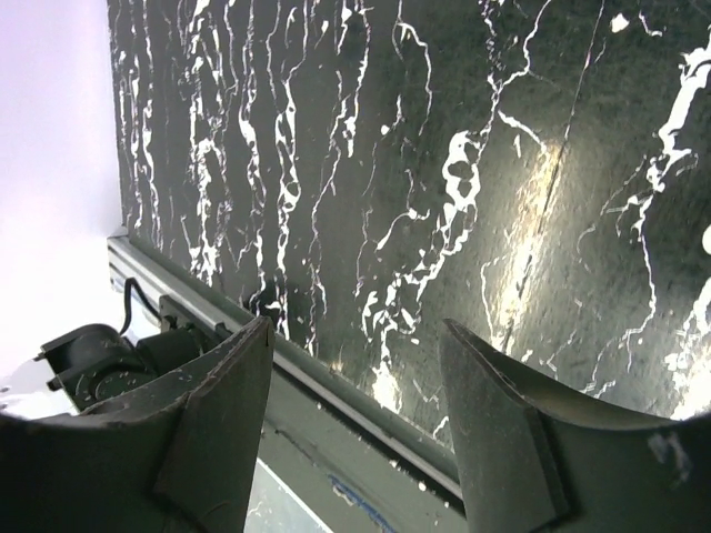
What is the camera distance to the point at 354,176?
306mm

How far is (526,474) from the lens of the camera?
73mm

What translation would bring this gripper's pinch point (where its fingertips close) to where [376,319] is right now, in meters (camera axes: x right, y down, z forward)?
(0.014, 0.016, 0.169)

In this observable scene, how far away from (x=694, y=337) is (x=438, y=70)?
0.610ft

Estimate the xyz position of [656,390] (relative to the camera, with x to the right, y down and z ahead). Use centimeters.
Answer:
(13.9, 5.6, 20.2)

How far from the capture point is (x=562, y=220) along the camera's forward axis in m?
0.217

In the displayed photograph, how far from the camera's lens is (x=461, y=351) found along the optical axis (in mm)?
117

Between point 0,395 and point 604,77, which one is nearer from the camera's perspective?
point 604,77

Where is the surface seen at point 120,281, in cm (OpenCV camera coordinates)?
(-38.2, 1.6, 68.9)

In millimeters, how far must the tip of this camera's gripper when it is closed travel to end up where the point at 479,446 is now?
61

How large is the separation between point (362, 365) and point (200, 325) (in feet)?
0.821

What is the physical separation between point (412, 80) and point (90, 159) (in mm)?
573

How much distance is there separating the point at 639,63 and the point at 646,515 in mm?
199

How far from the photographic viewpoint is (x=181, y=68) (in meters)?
0.442

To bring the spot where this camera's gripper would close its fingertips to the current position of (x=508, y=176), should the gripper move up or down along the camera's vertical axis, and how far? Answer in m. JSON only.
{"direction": "up", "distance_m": 0.070}

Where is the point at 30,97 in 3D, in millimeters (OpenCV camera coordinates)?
(-431, -228, 563)

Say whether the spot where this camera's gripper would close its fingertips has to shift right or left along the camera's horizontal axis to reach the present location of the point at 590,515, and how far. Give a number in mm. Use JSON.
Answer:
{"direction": "right", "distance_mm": 33}

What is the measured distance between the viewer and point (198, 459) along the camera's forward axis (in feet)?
0.264

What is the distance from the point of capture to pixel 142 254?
0.608m

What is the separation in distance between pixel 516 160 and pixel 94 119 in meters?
0.629

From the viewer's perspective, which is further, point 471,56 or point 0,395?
point 0,395

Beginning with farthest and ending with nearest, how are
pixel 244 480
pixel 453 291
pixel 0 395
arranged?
1. pixel 0 395
2. pixel 453 291
3. pixel 244 480

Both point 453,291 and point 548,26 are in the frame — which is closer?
point 548,26

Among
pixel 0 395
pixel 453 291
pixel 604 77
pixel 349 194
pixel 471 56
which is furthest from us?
pixel 0 395

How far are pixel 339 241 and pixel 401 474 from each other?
0.600 ft

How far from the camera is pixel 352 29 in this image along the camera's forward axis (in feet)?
0.932

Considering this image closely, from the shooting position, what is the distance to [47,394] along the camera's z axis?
1.251 ft
